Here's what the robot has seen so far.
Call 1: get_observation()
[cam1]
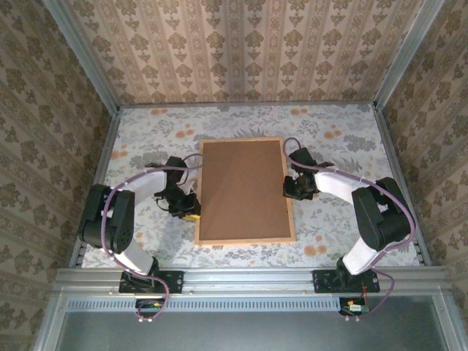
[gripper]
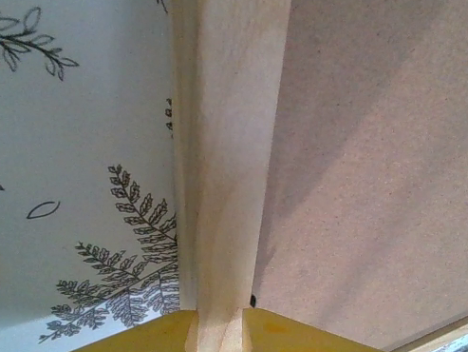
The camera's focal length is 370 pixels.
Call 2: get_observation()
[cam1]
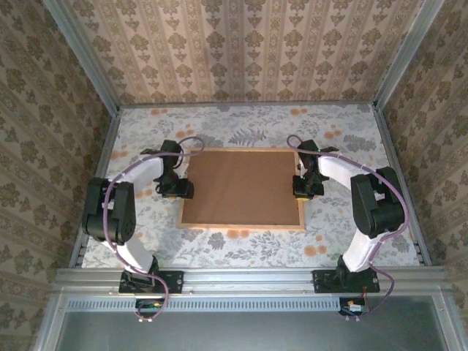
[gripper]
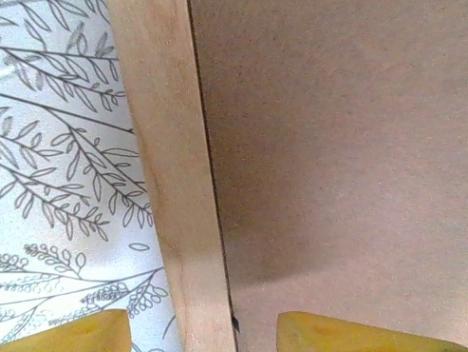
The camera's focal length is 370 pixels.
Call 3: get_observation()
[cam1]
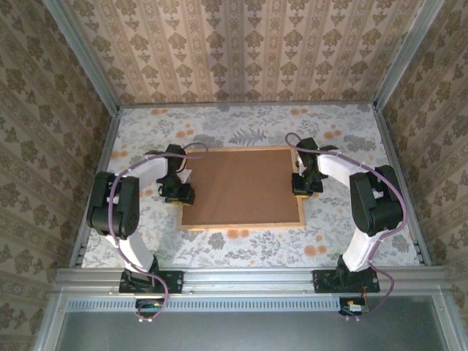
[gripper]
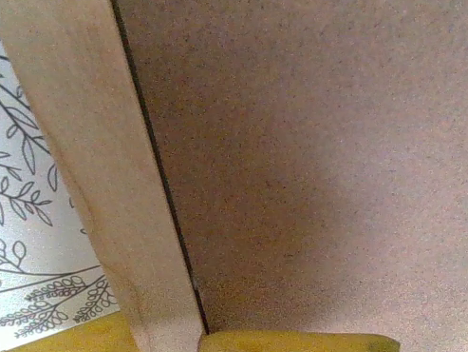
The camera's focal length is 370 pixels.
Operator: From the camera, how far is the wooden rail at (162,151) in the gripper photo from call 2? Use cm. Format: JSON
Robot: {"answer_cm": 8.0}
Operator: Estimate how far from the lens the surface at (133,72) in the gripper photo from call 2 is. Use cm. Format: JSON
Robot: {"answer_cm": 7.3}
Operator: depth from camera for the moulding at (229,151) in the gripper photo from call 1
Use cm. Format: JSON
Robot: {"answer_cm": 6.9}
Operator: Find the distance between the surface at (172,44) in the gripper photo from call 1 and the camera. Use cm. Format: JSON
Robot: {"answer_cm": 6.6}
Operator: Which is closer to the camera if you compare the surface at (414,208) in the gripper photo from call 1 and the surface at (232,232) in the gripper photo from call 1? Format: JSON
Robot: {"answer": "surface at (232,232) in the gripper photo from call 1"}
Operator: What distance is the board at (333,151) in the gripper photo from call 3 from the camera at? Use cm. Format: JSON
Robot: {"answer_cm": 7.6}
